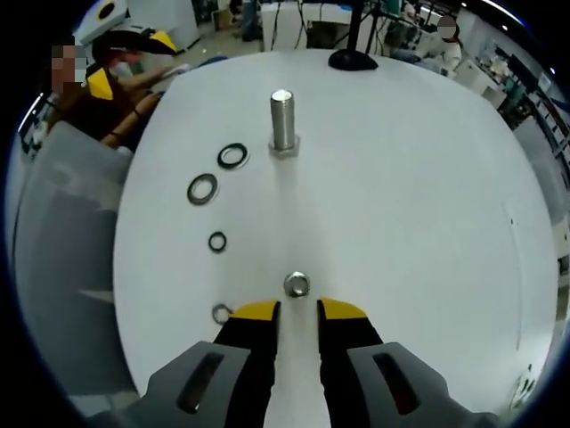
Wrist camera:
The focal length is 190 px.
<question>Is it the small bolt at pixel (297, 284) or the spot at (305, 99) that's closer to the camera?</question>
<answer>The small bolt at pixel (297, 284).</answer>
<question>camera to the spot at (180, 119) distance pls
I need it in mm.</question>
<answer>~222mm.</answer>
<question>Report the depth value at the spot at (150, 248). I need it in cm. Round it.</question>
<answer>~15cm.</answer>
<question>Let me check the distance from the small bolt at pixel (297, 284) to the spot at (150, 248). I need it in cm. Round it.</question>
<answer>~15cm.</answer>
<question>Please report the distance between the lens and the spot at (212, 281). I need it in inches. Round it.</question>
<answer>~6in.</answer>
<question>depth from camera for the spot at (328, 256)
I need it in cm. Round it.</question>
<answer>~15cm.</answer>
